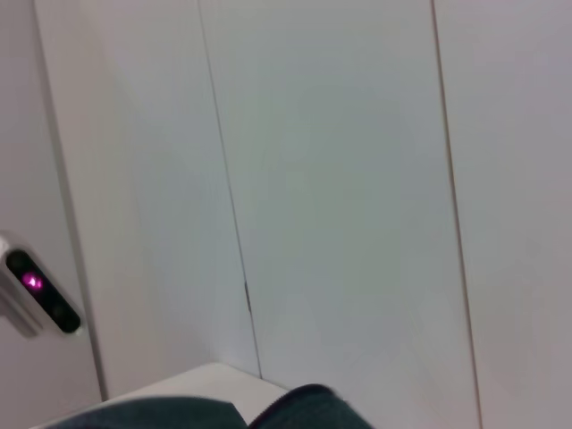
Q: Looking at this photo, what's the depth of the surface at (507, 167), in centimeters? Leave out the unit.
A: 42
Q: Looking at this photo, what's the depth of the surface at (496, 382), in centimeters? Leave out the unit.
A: 46
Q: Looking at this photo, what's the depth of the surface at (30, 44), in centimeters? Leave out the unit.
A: 137
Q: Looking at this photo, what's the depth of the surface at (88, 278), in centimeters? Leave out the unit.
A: 143
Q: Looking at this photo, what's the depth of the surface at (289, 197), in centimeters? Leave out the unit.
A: 63
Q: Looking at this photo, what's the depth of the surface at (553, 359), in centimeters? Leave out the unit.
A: 42
